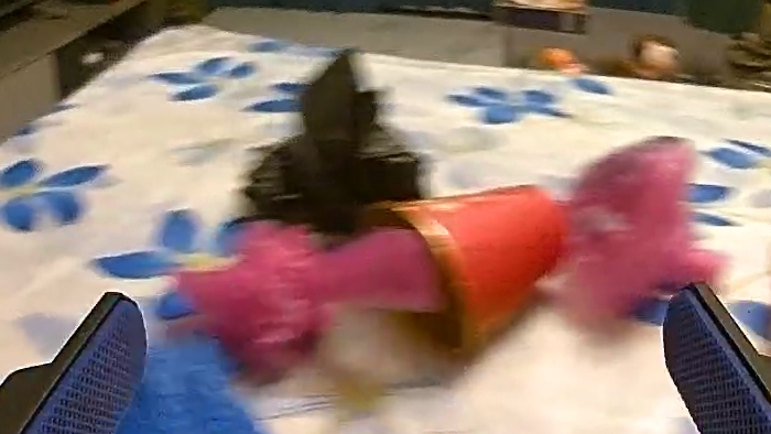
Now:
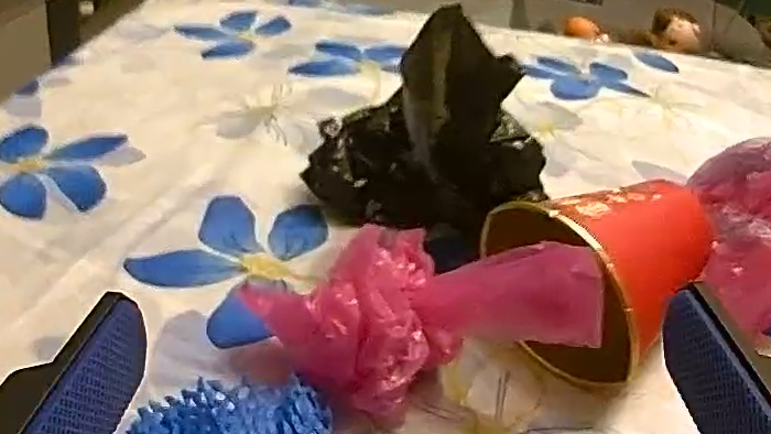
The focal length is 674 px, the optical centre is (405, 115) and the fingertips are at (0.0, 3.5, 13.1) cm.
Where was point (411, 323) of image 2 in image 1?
[291, 294]
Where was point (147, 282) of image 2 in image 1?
[113, 275]
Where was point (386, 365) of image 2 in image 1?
[270, 325]
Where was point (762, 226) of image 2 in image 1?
[617, 220]
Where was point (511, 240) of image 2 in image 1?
[369, 231]
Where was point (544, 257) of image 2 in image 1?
[390, 242]
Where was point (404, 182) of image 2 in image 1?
[318, 195]
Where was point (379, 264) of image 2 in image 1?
[269, 249]
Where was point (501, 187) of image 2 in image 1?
[376, 194]
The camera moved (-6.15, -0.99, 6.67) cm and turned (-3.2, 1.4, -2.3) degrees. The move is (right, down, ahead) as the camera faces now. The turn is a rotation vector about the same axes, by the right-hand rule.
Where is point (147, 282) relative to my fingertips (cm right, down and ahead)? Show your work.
Same point in image 1: (113, 275)
Lens distortion: too large to triangulate
Estimated depth ≈ 26.6 cm
Right of the camera ≈ -11.1 cm
Down from the camera ≈ 7.1 cm
From the fingertips = (right, down, depth) - fingertips = (-11.1, 7.1, 26.6) - (0.0, 3.5, 13.1) = (-11.1, 3.6, 13.5) cm
If I closed now, would that point be between the fingertips? no
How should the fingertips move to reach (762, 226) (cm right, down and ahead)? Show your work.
Same point in image 1: (617, 220)
Lens distortion: too large to triangulate
Estimated depth ≈ 25.8 cm
Right of the camera ≈ 15.4 cm
Down from the camera ≈ 4.8 cm
From the fingertips = (right, down, depth) - fingertips = (15.4, 4.8, 25.8) - (0.0, 3.5, 13.1) = (15.4, 1.3, 12.7) cm
If I closed now, would that point be between the fingertips? no
